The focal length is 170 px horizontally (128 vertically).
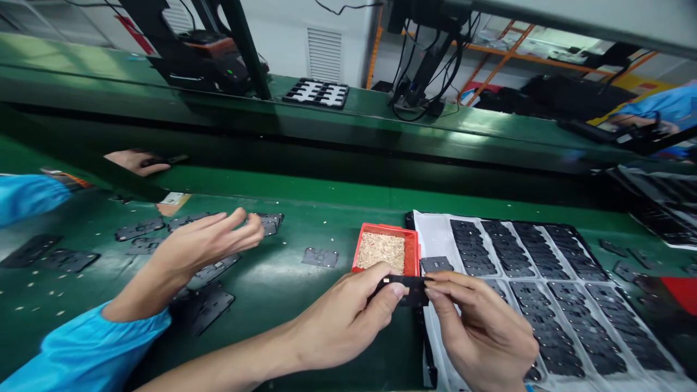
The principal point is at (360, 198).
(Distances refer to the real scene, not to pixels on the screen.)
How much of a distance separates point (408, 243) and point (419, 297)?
0.681 ft

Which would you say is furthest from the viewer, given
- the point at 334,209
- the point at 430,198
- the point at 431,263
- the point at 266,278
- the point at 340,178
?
the point at 340,178

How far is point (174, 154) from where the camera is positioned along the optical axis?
0.50 metres

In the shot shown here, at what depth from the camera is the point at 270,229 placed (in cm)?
37.9

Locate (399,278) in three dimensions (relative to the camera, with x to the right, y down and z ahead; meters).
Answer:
(0.043, 0.117, 0.187)

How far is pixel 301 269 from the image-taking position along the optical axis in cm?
33.8

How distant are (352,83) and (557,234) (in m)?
2.61

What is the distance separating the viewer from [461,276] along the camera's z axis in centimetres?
18.5

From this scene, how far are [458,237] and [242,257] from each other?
0.49m

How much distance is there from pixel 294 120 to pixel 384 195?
0.96m

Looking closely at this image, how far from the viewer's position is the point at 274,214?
15.99 inches

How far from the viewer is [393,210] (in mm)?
469

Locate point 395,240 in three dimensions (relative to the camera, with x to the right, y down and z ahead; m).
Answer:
(0.080, 0.133, 0.400)

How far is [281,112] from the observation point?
822 mm

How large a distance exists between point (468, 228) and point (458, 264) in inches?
5.12

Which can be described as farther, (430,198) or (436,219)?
(430,198)

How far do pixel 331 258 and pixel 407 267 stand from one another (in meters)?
0.17

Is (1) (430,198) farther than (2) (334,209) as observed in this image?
Yes

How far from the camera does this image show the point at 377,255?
1.219 feet

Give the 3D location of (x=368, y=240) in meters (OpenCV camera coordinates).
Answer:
(0.016, 0.129, 0.393)

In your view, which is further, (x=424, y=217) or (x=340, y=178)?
(x=340, y=178)

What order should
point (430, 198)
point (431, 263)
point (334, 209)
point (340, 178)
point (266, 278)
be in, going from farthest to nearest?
point (340, 178), point (430, 198), point (334, 209), point (431, 263), point (266, 278)

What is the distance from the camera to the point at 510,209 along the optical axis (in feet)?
1.79
